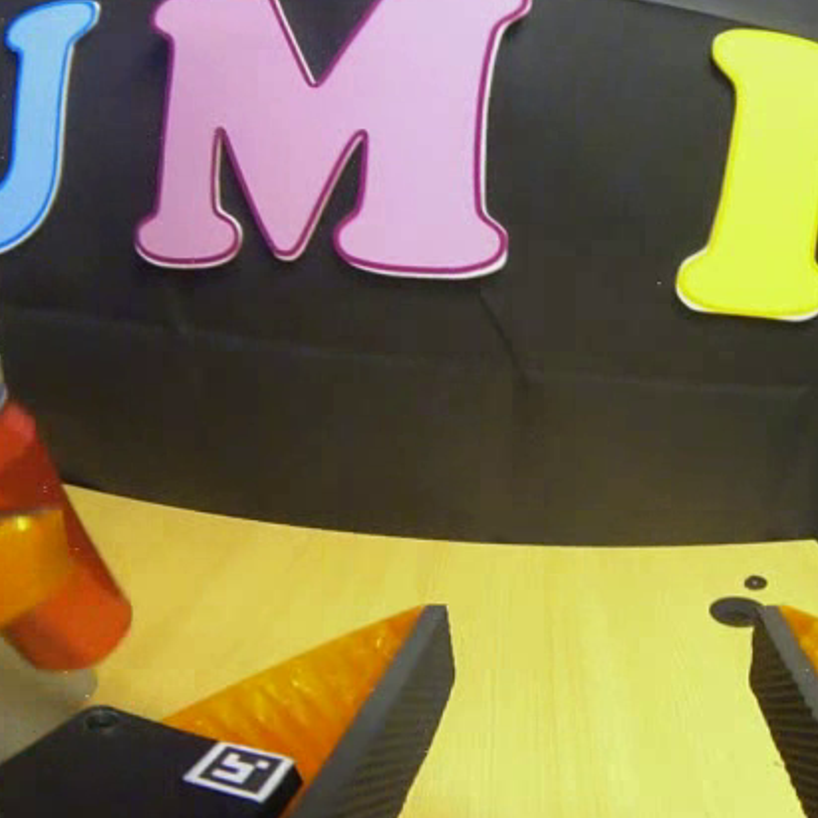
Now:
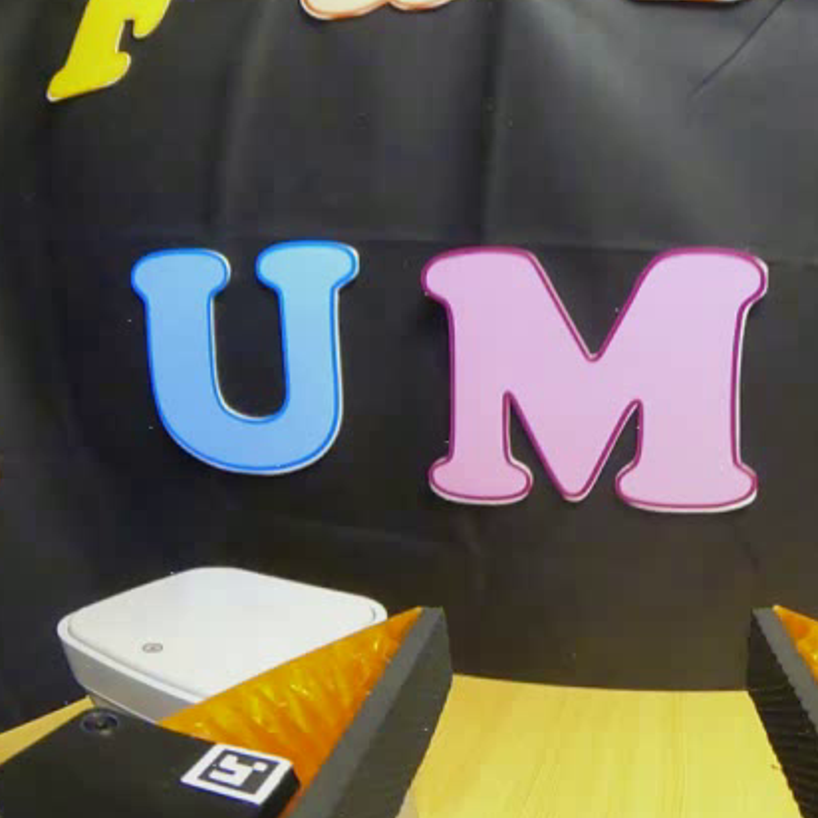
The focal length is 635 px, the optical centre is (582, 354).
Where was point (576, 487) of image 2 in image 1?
[289, 242]
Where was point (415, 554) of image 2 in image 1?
[125, 341]
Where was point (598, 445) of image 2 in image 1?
[315, 188]
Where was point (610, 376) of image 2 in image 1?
[334, 104]
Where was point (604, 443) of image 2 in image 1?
[322, 185]
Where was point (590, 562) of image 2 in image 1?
[317, 352]
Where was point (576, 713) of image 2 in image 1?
[313, 557]
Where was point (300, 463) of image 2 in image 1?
[18, 239]
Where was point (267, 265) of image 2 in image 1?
[16, 30]
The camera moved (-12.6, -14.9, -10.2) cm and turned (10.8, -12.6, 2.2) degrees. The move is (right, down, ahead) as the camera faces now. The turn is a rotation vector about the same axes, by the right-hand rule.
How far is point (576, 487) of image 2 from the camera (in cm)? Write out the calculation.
Match in image 1: (289, 242)
Lens distortion: too large to triangulate
Depth ≈ 63.7 cm
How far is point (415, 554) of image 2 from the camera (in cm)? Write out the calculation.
Match in image 1: (125, 341)
Lens distortion: too large to triangulate
Depth ≈ 68.0 cm
